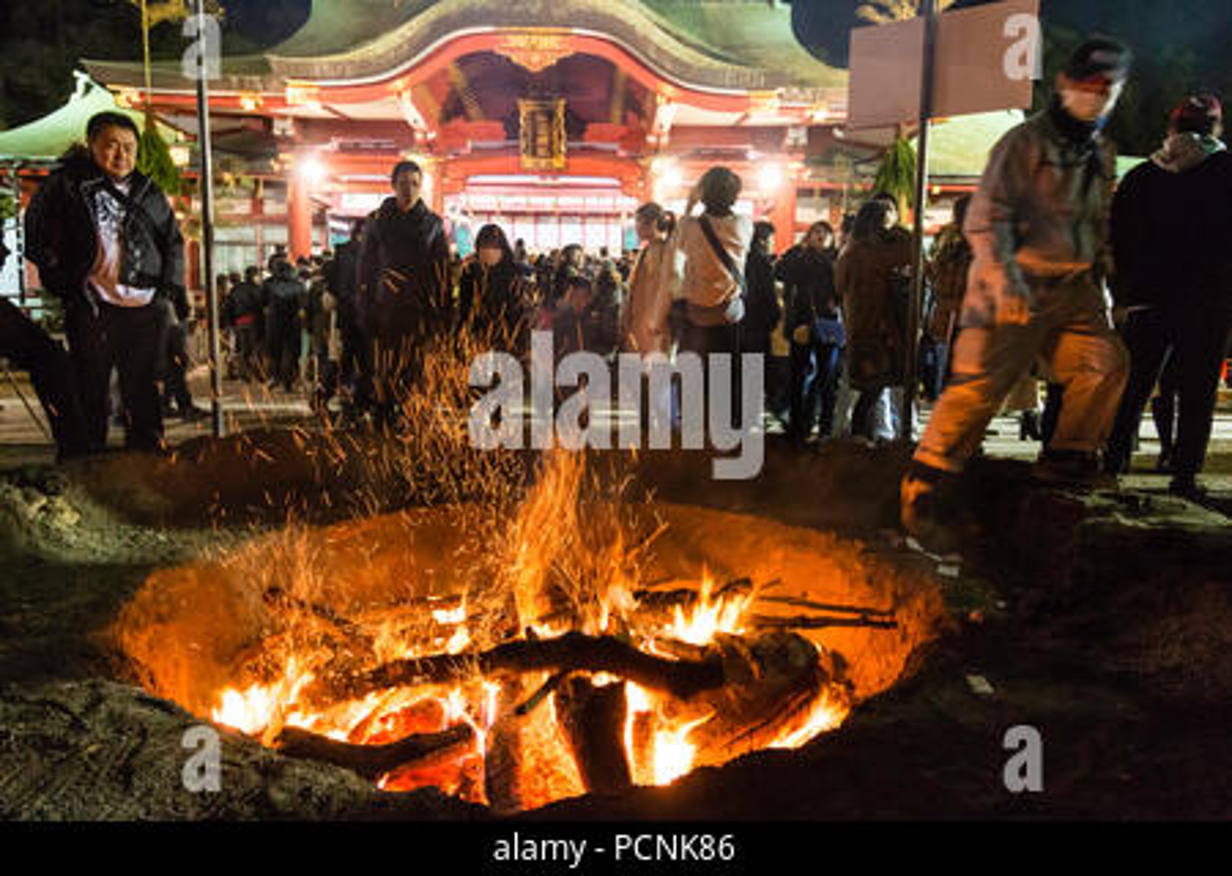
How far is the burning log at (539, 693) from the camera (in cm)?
308.1
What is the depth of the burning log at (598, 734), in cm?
293.2
